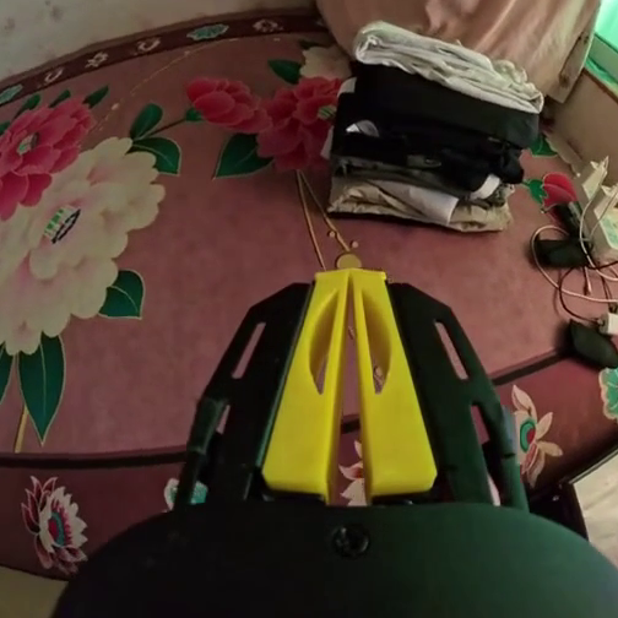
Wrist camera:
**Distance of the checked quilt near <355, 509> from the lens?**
No checked quilt in view, so I can't say.

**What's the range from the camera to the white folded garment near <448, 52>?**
Roughly 51.8 centimeters from the viewpoint.

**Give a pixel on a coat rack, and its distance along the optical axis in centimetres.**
No coat rack in view, so I can't say.

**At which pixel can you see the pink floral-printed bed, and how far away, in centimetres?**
<232, 255>, 80.0 centimeters

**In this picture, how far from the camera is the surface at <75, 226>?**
The surface at <75, 226> sits about 85.0 centimeters away.

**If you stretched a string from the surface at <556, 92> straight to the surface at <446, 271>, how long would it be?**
approx 93.5 centimeters

